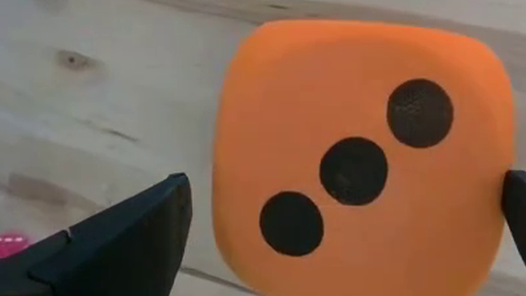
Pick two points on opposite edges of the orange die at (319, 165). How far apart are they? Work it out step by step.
Real span ≈ 7.5 cm
Edges: (215, 156), (501, 182)
Span in the image = √((501 - 215)² + (182 - 156)²) = 287 px
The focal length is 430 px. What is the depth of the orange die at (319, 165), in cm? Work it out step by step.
Depth = focal length · real span / span in the image = 430 · 7.5 / 287 = 11.2 cm
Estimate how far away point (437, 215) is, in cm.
11.2
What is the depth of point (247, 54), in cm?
11.1
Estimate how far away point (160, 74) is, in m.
0.196
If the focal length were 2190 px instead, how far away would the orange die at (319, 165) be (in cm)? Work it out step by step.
Depth = focal length · real span / span in the image = 2190 · 7.5 / 287 = 57.2 cm
